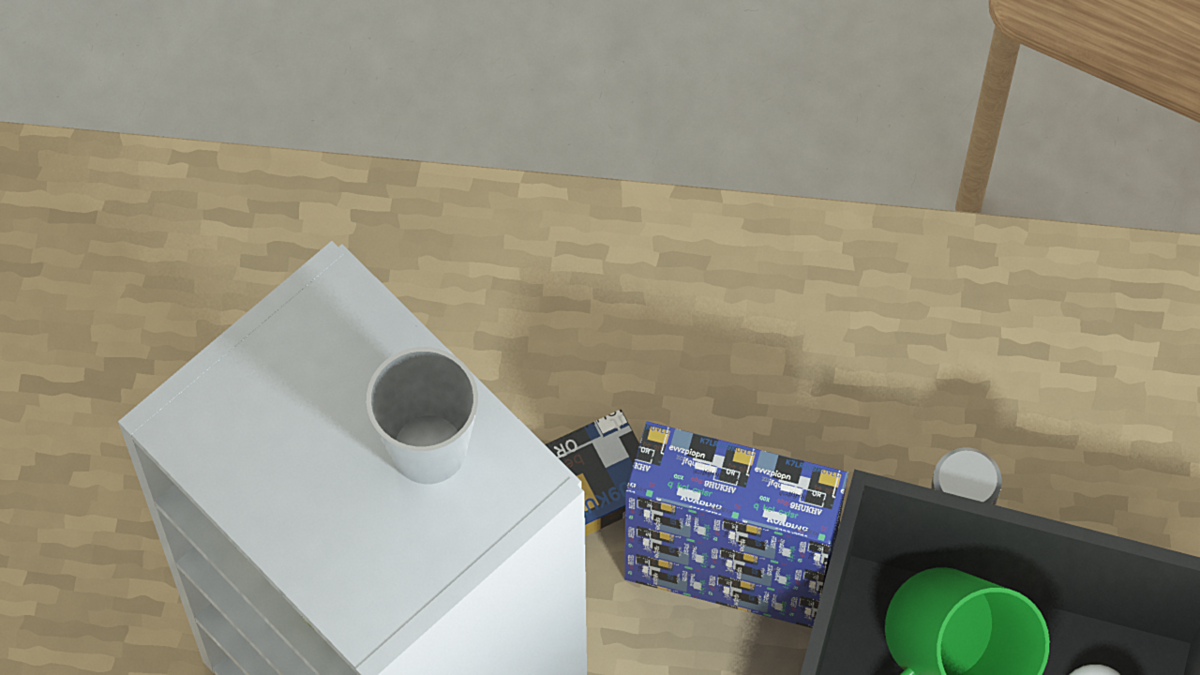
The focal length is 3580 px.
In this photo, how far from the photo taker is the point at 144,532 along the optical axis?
2896 mm

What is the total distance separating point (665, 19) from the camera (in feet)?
12.800

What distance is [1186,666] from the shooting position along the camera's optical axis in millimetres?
2840

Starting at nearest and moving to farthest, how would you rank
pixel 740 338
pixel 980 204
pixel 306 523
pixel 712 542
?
pixel 306 523, pixel 712 542, pixel 740 338, pixel 980 204

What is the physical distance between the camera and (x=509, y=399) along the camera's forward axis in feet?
9.640

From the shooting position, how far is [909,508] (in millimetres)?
2749

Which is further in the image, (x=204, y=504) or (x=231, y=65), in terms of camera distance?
(x=231, y=65)

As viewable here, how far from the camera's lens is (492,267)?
298.3 cm

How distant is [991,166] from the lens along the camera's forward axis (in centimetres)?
370.5

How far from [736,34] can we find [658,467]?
1.281 metres

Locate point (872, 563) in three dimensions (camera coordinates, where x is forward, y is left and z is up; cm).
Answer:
(288.1, -21.9, -18.2)

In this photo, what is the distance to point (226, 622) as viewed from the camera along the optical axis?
2716 mm

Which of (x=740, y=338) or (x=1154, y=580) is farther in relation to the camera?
(x=740, y=338)

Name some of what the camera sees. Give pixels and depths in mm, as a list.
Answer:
- box (731,523): 2686 mm

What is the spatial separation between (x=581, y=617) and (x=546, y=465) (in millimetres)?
261

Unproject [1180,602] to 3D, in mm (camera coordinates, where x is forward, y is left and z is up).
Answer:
(2776, -450, -205)

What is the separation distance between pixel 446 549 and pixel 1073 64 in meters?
1.260

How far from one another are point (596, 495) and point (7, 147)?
0.594 meters
